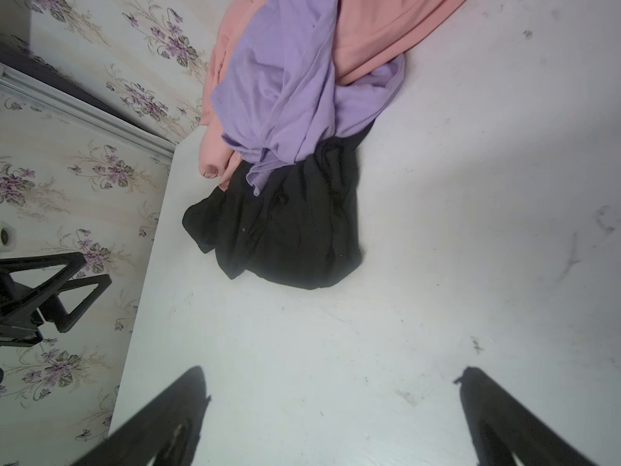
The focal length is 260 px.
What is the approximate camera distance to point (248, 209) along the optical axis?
14.37 inches

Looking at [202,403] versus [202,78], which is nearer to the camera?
[202,403]

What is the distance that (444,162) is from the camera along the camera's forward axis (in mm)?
211

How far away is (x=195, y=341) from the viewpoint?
0.440 metres

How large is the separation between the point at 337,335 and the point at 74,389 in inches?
27.96

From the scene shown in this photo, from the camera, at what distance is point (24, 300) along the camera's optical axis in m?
0.290

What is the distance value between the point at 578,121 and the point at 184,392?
250mm

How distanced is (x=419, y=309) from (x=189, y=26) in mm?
599

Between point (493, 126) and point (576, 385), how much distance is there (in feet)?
0.544

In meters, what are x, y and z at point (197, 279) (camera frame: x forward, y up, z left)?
(0.487, -0.078, 0.201)

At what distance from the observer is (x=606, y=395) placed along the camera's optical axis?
122 mm

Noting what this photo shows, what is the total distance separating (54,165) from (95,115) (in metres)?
0.148

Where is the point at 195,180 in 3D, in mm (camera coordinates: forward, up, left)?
(616, 112, 259)

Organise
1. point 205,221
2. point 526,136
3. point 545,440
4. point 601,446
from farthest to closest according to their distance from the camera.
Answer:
point 205,221 → point 526,136 → point 601,446 → point 545,440

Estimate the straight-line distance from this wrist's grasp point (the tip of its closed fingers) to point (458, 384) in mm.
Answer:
128

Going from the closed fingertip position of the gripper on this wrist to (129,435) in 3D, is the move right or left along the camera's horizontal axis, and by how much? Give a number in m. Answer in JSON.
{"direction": "left", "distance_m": 0.050}

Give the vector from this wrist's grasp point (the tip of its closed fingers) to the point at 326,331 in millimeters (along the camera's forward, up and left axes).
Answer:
(163, -41, -10)

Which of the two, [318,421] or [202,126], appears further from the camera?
[202,126]

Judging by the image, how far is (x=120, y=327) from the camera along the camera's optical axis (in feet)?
2.299

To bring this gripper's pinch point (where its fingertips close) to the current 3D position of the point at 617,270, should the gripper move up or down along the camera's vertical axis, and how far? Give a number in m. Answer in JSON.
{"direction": "up", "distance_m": 0.031}

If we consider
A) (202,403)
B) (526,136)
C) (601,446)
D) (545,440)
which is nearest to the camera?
(545,440)

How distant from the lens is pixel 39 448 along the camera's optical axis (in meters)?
0.580

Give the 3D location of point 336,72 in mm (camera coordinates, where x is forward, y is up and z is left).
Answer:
(261, 152, -27)

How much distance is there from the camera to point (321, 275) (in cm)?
25.7

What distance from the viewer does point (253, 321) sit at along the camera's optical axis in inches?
13.54

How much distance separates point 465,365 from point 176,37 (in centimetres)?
67.3

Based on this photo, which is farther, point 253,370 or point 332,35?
point 253,370
